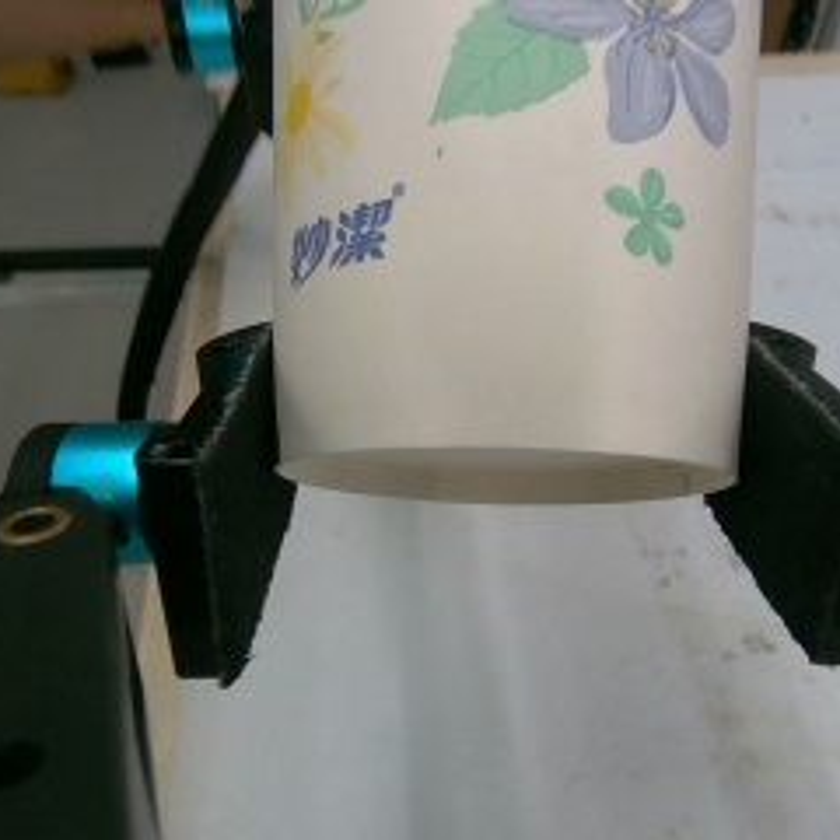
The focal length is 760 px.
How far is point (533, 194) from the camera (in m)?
0.073
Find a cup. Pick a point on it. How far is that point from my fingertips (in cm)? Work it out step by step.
Where the fingertips would meet: at (497, 463), depth ≈ 11.2 cm
Cup: at (509, 225), depth ≈ 7.3 cm
Ahead = object depth - fingertip depth = 7.3 - 11.2 = -3.9 cm
Right of the fingertips ≈ -0.2 cm
Down from the fingertips ≈ -2.5 cm
Total distance = sqrt(ahead^2 + right^2 + down^2) = sqrt((-3.9)^2 + (-0.2)^2 + (-2.5)^2) = 4.6 cm
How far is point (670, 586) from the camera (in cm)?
23.2
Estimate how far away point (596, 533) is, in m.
0.245
